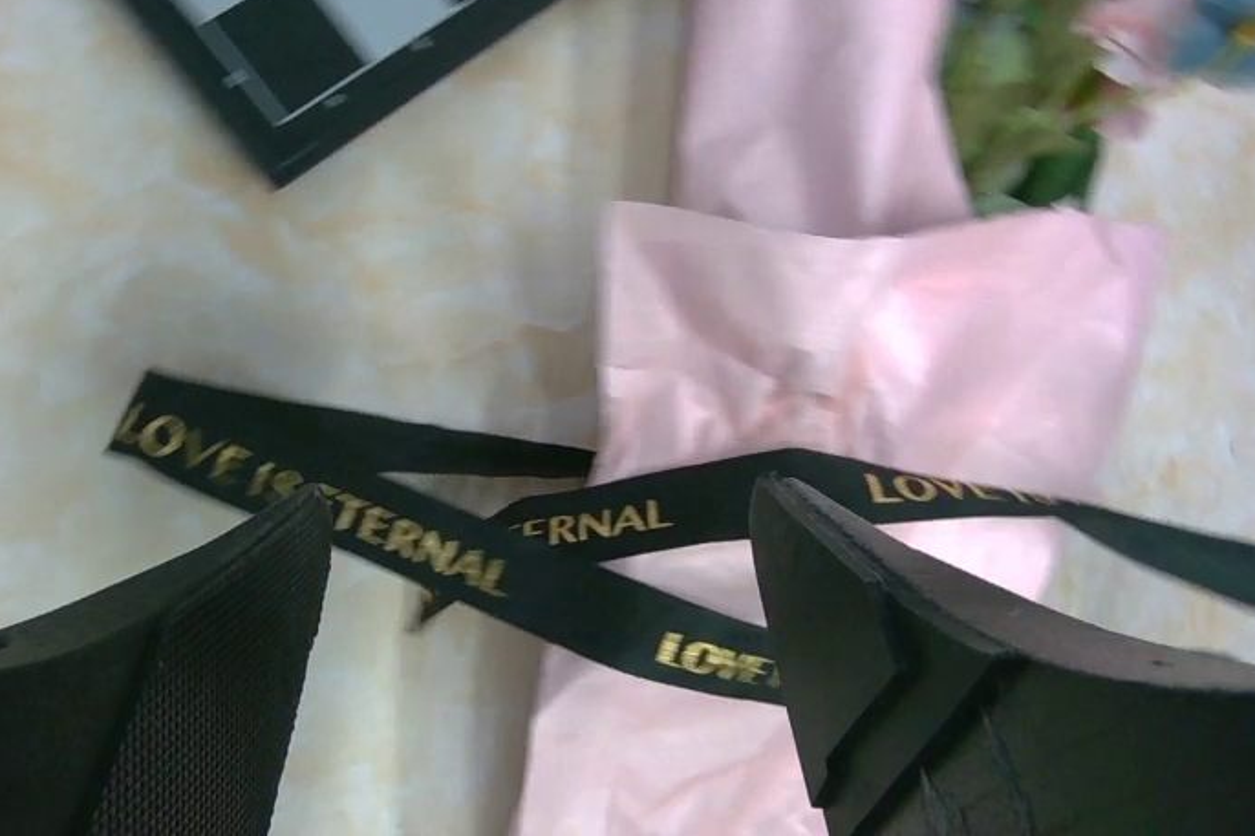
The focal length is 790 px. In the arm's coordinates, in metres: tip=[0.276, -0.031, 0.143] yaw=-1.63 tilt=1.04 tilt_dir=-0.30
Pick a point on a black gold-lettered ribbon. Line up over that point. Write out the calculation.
Black gold-lettered ribbon: at (238, 443)
Spot straight below the gripper: (448, 497)
Offset right in the image ≈ -0.056 m
Offset up in the image ≈ 0.015 m
Image right, in the arm's axes = (cos(yaw), sin(yaw)) = (cos(-1.63), sin(-1.63)) = (-0.059, -0.998)
Image up, in the arm's axes = (-sin(yaw), cos(yaw)) = (0.998, -0.059)
Move = offset right × image right + offset up × image up = -0.056 × (-0.059, -0.998) + 0.015 × (0.998, -0.059) = (0.018, 0.055) m
Target = tip + move = (0.276, -0.031) + (0.018, 0.055) = (0.294, 0.024) m
Distance to move = √(0.018² + 0.055²) = 0.058 m
Lined up already (within 0.02 m)? 0.058 ≥ 0.02, so no
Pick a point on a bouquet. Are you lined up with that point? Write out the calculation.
Bouquet: at (1083, 35)
Spot straight below the gripper: (448, 497)
Offset right in the image ≈ 0.207 m
Offset up in the image ≈ 0.158 m
Image right, in the arm's axes = (cos(yaw), sin(yaw)) = (cos(-1.63), sin(-1.63)) = (-0.059, -0.998)
Image up, in the arm's axes = (-sin(yaw), cos(yaw)) = (0.998, -0.059)
Move = offset right × image right + offset up × image up = 0.207 × (-0.059, -0.998) + 0.158 × (0.998, -0.059) = (0.145, -0.216) m
Target = tip + move = (0.276, -0.031) + (0.145, -0.216) = (0.421, -0.247) m
Distance to move = √(0.145² + (-0.216)²) = 0.260 m
Lined up (within 0.02 m)? 0.260 ≥ 0.02, so no
